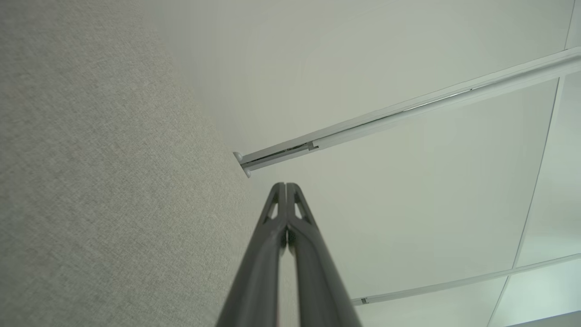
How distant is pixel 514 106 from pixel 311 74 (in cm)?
66.8

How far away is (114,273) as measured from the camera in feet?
0.483

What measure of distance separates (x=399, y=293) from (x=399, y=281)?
118 millimetres

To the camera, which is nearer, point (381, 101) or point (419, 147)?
point (381, 101)

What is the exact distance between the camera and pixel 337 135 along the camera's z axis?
0.739 meters

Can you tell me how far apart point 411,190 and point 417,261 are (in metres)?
0.465

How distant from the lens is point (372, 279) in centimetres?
115.1

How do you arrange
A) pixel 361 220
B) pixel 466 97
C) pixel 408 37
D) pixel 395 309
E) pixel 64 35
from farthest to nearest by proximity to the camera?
pixel 395 309
pixel 361 220
pixel 466 97
pixel 408 37
pixel 64 35

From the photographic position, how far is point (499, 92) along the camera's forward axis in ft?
2.128

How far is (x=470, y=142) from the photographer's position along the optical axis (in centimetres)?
74.6

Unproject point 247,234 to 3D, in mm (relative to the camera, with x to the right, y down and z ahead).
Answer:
(-68, 97, 346)

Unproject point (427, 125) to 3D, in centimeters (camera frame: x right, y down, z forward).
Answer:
(44.9, -15.4, 71.8)

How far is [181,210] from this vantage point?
0.746ft

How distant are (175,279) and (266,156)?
61.5cm

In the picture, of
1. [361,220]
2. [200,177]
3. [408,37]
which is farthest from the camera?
[361,220]

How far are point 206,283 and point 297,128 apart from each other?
0.573 meters

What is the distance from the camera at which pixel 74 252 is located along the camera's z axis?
0.426 feet

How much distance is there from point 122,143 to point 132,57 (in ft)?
0.375

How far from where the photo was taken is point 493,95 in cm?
65.4

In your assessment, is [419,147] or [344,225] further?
[344,225]

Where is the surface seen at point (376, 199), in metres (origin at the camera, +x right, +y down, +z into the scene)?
(0.340, 0.106, 0.877)

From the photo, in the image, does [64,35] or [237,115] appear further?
[237,115]

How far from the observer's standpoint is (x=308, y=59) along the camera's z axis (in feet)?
2.024
